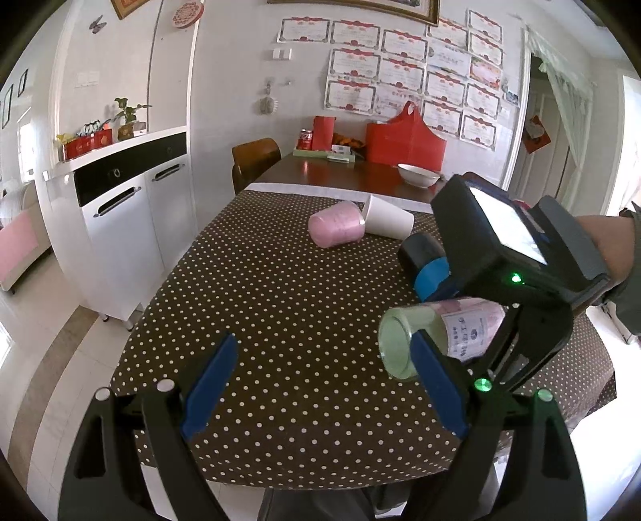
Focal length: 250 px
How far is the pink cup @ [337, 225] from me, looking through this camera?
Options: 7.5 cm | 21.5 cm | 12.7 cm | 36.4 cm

36.4 cm

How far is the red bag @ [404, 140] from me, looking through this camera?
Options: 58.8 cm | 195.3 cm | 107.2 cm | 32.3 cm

107.2 cm

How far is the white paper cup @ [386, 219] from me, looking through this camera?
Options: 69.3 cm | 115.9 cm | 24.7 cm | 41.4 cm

41.4 cm

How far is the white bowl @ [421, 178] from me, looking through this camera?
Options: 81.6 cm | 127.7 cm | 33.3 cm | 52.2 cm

81.6 cm

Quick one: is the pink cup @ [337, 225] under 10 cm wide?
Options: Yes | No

Yes

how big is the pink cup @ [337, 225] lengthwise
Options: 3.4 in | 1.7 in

3.4 in

